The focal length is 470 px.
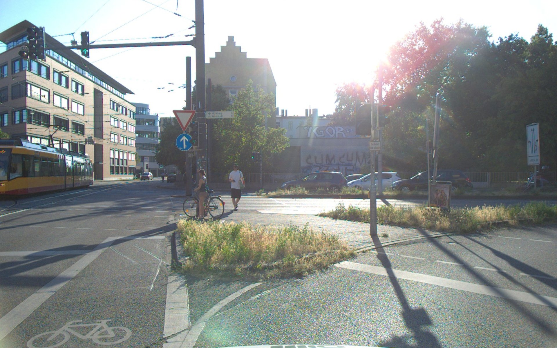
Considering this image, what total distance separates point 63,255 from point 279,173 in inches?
1726

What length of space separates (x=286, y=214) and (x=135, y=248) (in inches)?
311

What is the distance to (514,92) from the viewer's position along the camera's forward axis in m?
43.4

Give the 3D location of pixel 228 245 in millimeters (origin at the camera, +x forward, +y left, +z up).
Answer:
(8164, 951, -1235)

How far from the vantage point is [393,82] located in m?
65.3

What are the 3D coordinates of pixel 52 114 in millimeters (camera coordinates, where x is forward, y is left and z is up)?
(73739, 36262, 8560)

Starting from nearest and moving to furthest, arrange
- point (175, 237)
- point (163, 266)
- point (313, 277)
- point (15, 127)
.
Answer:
point (313, 277), point (163, 266), point (175, 237), point (15, 127)

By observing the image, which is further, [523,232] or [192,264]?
[523,232]

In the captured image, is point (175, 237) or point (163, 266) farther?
point (175, 237)

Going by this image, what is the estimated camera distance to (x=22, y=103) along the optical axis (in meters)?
66.3

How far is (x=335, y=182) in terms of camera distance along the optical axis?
93.1ft

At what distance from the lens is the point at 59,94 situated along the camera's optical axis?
76640mm

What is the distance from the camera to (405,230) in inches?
480

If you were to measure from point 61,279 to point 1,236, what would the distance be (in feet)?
18.8

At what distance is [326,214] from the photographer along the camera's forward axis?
16.5 meters

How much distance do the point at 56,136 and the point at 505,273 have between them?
258 ft

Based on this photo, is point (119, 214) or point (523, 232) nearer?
point (523, 232)

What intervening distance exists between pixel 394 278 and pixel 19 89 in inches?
2889

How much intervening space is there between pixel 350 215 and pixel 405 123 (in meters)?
28.3

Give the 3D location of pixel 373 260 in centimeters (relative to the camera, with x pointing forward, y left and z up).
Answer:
(833, -160, -151)

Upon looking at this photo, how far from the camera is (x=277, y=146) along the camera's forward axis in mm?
46064

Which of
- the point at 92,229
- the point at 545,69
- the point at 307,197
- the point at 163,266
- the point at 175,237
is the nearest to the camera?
the point at 163,266

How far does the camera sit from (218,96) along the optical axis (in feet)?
169
